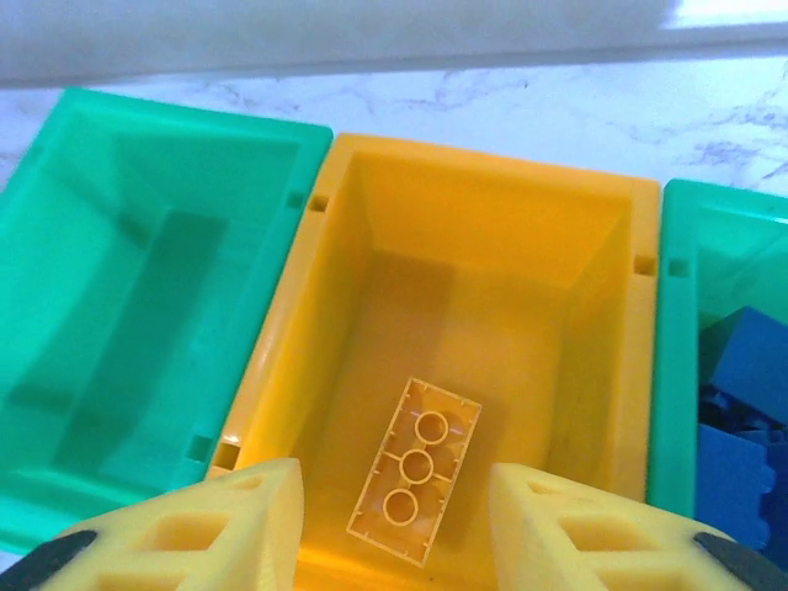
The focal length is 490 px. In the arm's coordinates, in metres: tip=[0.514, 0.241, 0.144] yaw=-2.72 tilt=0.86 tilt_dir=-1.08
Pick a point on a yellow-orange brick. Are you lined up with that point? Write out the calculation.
Yellow-orange brick: pixel (415, 473)
Where the gripper would land if it went straight down: (418, 501)
Error right in the picture ~ -0.001 m
Error up in the picture ~ 0.010 m
Picture right, in the arm's axes = (cos(yaw), sin(yaw)) = (cos(-2.72), sin(-2.72)) = (-0.912, -0.409)
Picture up, in the arm's axes = (-sin(yaw), cos(yaw)) = (0.409, -0.912)
Move = error right * picture right + error up * picture up = -0.001 * (-0.912, -0.409) + 0.010 * (0.409, -0.912) = (0.005, -0.009) m
Target = tip + move = (0.514, 0.241) + (0.005, -0.009) = (0.519, 0.232) m
Length of the move = sqrt(0.005**2 + (-0.009)**2) = 0.010 m
Lined up (within 0.02 m)? 0.010 < 0.02, so yes
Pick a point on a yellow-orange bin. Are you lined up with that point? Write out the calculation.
Yellow-orange bin: pixel (493, 172)
Where the gripper would land if it went straight down: (418, 501)
Error right in the picture ~ 0.031 m
Error up in the picture ~ 0.108 m
Picture right, in the arm's axes = (cos(yaw), sin(yaw)) = (cos(-2.72), sin(-2.72)) = (-0.912, -0.409)
Picture up, in the arm's axes = (-sin(yaw), cos(yaw)) = (0.409, -0.912)
Move = error right * picture right + error up * picture up = 0.031 * (-0.912, -0.409) + 0.108 * (0.409, -0.912) = (0.016, -0.111) m
Target = tip + move = (0.514, 0.241) + (0.016, -0.111) = (0.530, 0.130) m
Length of the move = sqrt(0.016**2 + (-0.111)**2) = 0.112 m
Lined up (within 0.02 m)? 0.112 >= 0.02, so no
